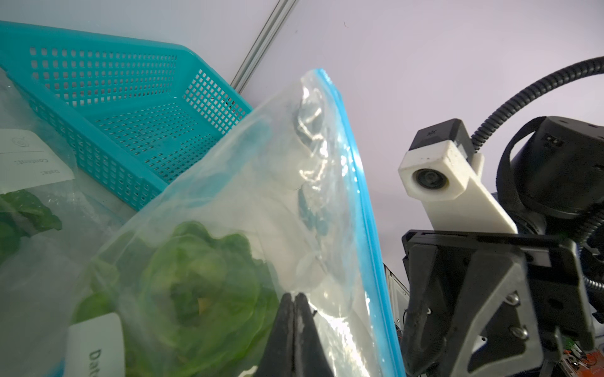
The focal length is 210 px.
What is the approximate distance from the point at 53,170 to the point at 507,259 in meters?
0.33

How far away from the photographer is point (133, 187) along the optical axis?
0.24 meters

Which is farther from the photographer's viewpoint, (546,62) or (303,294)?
(546,62)

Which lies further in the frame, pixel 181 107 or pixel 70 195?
pixel 181 107

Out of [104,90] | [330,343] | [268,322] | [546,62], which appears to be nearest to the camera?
[330,343]

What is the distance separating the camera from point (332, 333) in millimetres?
102

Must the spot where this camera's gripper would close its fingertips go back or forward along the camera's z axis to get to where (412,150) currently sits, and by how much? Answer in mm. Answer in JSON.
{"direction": "forward", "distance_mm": 56}

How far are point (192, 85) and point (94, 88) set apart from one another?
200 mm

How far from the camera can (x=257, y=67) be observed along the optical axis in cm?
67.0

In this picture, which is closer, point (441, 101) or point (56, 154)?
point (56, 154)

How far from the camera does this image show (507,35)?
477 mm

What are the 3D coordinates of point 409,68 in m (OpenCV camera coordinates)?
(0.292, -0.290, 0.554)

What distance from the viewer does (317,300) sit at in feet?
0.37

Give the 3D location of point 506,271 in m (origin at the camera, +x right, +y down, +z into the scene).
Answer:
(0.113, 0.043, 0.114)

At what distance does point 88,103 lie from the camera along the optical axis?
32.9cm

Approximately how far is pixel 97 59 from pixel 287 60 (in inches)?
18.05

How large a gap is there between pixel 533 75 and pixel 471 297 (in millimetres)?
649

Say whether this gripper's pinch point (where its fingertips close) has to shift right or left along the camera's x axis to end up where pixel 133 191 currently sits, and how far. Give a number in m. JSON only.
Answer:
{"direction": "left", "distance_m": 0.196}

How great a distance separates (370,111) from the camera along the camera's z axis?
24.24 inches

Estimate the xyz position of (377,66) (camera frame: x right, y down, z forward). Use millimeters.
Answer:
(216, -305, 575)

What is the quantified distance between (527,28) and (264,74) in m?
0.65

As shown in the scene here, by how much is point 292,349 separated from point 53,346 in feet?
0.85

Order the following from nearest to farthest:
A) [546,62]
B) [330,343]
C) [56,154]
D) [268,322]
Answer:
[330,343]
[268,322]
[56,154]
[546,62]

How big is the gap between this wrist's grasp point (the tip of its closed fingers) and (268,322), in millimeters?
44

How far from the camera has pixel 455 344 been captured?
10.8cm

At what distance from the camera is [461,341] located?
0.11m

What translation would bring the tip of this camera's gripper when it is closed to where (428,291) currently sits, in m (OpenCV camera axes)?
(0.090, 0.017, 0.050)
